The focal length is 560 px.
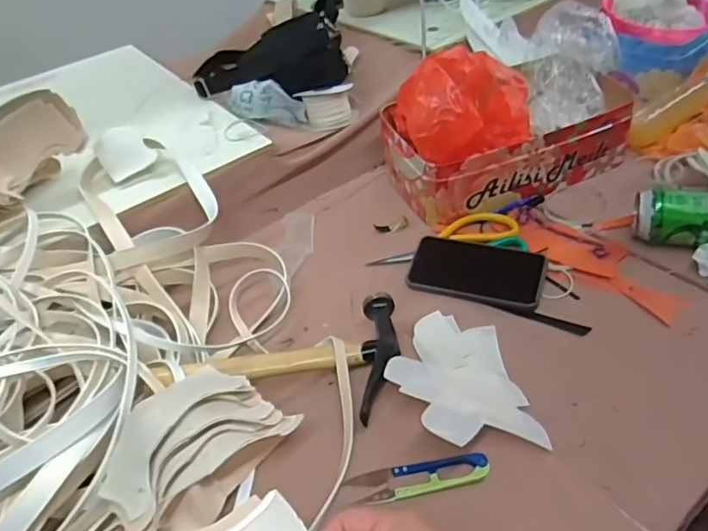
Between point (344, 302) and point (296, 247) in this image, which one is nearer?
point (344, 302)

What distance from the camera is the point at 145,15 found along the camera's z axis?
1899mm

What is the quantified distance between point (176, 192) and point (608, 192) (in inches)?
22.19

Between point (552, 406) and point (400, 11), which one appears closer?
point (552, 406)

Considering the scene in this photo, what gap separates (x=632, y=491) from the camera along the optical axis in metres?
0.450

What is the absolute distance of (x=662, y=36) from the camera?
86.3cm

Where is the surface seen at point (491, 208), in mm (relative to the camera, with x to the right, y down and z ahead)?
(181, -75, 725)

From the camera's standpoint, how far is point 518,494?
44.2 cm

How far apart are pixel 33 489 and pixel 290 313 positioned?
0.291 metres

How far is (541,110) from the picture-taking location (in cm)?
78.6

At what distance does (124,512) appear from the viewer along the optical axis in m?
0.447

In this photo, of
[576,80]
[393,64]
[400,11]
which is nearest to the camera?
[576,80]

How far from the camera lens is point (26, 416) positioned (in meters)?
0.575

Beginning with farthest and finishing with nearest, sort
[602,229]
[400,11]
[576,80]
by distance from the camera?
[400,11] > [576,80] > [602,229]

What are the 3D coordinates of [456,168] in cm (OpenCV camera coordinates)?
(12.6, -11.8, 68.0)

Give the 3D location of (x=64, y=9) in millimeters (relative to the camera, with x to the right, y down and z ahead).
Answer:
(-891, -794, 1813)

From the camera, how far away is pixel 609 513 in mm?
422

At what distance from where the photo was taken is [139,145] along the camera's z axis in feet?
2.459

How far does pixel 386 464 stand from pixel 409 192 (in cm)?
38.4

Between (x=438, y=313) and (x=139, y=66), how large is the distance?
28.67 inches

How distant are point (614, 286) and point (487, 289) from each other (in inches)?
5.57

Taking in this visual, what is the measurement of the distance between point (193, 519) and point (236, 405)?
0.090 meters

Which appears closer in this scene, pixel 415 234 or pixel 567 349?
pixel 567 349
